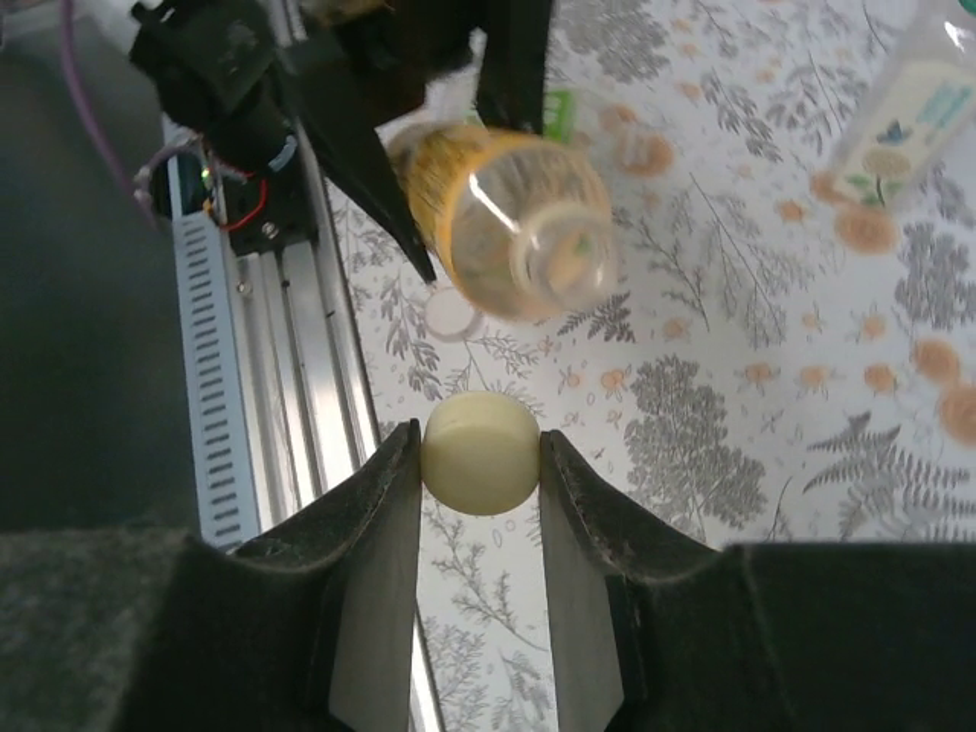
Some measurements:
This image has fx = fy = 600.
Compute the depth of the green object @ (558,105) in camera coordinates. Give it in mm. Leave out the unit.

435

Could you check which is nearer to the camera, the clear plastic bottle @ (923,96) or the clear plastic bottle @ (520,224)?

clear plastic bottle @ (520,224)

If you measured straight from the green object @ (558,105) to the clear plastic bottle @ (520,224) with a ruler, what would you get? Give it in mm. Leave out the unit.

293

